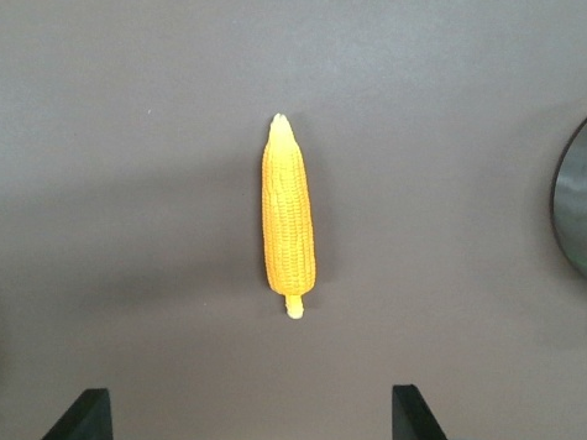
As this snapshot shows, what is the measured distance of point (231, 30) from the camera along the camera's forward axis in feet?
1.519

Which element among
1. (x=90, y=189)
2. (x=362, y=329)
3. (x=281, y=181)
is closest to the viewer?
(x=281, y=181)

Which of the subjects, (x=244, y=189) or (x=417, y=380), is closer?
(x=244, y=189)

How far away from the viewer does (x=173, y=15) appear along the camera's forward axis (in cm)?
45.9

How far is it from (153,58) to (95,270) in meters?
0.234

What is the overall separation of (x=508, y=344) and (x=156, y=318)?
0.400 meters

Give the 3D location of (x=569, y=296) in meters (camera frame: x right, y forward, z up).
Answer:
(0.307, 0.535, -0.085)

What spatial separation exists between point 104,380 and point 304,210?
12.22 inches

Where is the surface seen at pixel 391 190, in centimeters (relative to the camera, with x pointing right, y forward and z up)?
(10.2, 50.4, 3.1)

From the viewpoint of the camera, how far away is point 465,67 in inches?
18.71

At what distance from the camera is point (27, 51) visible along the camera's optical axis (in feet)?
1.521

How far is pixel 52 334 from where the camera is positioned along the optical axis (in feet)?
1.754

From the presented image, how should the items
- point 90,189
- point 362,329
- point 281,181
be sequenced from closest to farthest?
point 281,181
point 90,189
point 362,329

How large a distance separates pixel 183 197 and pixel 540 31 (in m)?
0.394

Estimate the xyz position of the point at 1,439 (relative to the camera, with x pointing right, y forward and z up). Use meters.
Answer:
(-0.351, 0.565, -0.264)

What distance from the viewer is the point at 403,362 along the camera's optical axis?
0.550 metres

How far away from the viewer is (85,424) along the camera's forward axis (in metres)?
0.129

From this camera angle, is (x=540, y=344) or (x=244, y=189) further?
(x=540, y=344)

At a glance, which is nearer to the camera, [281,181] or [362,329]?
[281,181]

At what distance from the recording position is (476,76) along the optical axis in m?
0.477

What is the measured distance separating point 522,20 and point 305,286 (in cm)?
33.8

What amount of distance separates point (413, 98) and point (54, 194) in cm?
38.4

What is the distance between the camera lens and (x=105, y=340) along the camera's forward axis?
0.538m
